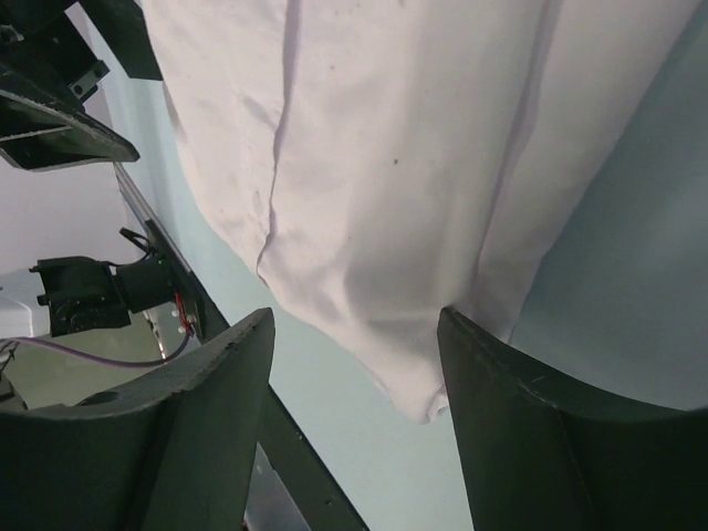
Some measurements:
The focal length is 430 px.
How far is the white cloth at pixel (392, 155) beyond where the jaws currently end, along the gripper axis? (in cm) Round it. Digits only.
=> 3
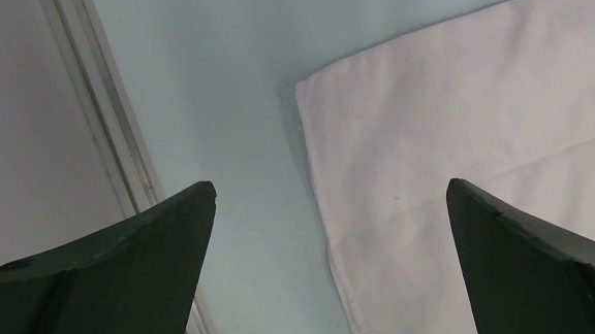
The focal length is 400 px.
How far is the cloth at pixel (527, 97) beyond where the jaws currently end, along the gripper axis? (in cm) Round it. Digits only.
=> 8
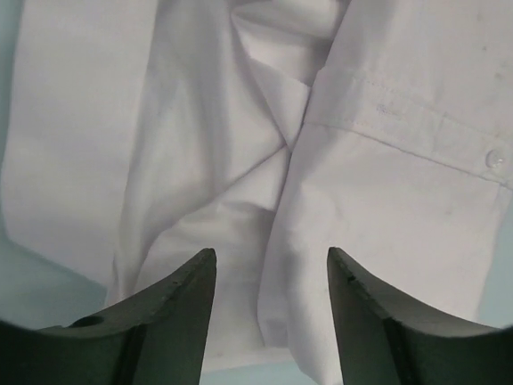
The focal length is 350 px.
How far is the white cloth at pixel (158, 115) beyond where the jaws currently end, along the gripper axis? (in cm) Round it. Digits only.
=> 5
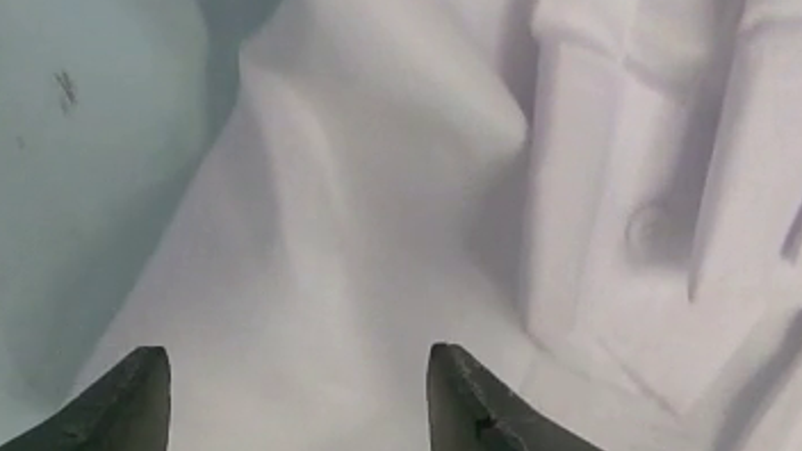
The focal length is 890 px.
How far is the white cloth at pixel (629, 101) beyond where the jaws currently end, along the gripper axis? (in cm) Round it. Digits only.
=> 6
